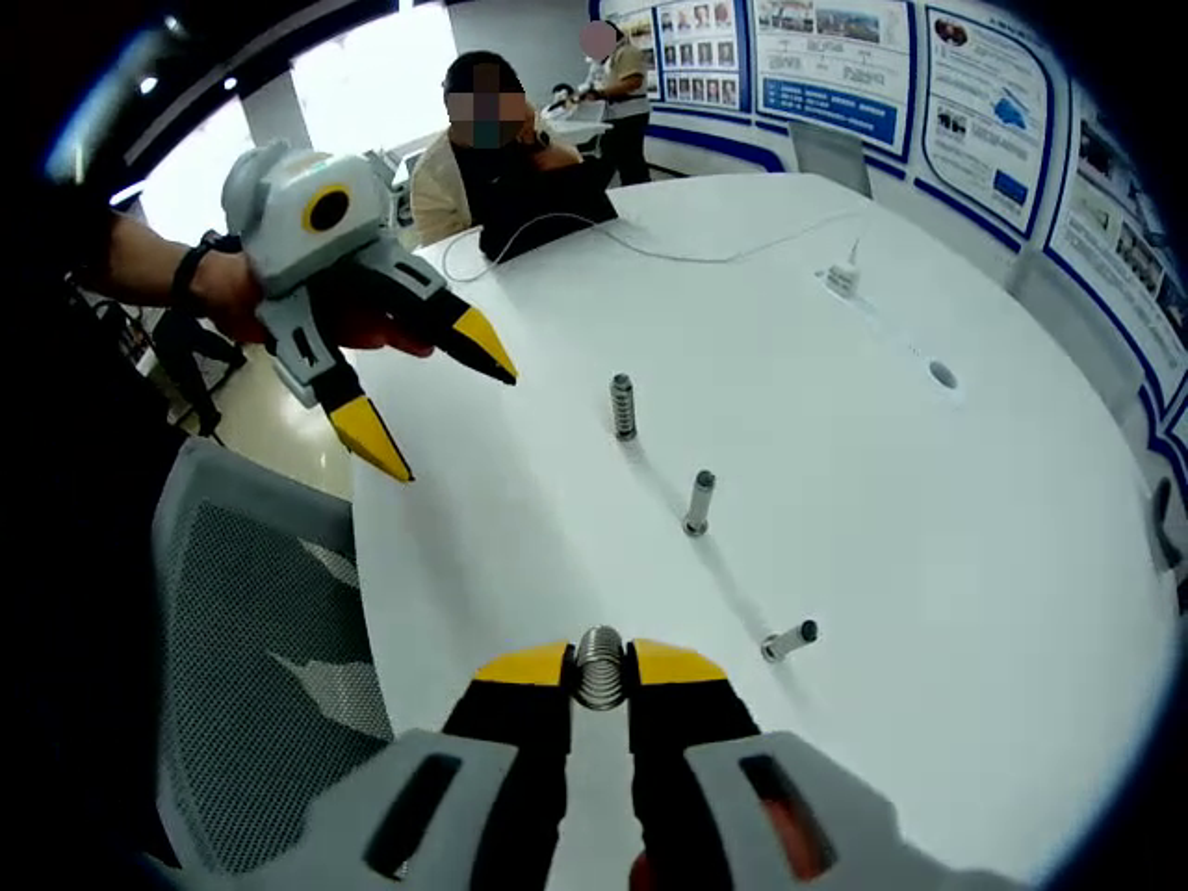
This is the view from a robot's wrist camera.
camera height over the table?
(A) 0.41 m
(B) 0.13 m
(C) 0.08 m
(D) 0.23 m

D

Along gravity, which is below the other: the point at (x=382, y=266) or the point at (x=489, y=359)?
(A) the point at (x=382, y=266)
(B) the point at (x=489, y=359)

B

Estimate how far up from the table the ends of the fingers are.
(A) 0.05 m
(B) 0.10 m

B

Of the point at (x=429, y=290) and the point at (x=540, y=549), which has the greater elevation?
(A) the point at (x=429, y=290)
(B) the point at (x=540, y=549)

A

